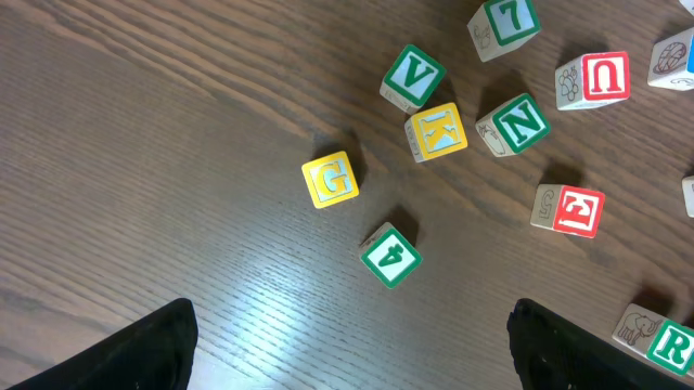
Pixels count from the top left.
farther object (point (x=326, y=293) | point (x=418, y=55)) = point (x=326, y=293)
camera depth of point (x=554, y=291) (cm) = 25.9
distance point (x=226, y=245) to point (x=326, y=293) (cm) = 8.2
